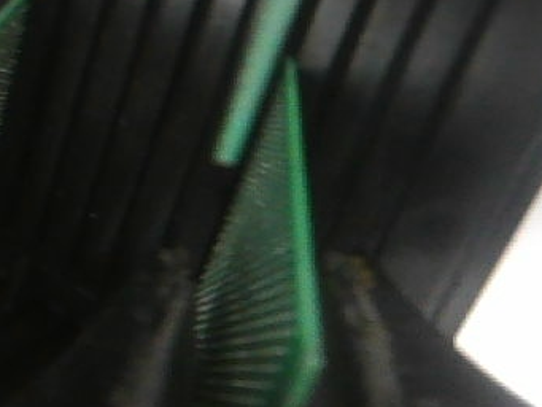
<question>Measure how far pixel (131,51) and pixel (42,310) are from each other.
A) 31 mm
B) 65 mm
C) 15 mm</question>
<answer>B</answer>
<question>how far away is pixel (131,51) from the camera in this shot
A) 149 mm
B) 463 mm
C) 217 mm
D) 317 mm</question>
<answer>A</answer>
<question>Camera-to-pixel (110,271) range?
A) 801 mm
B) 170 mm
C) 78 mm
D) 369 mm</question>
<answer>B</answer>
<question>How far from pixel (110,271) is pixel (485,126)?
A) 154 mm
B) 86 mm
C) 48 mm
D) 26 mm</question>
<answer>B</answer>
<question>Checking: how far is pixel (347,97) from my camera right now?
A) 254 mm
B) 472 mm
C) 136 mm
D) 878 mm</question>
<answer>C</answer>
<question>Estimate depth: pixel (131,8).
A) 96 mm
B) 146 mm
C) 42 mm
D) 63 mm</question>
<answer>B</answer>
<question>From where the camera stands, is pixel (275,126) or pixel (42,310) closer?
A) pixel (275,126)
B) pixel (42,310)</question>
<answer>A</answer>
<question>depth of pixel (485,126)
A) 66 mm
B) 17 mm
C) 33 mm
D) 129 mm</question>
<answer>D</answer>
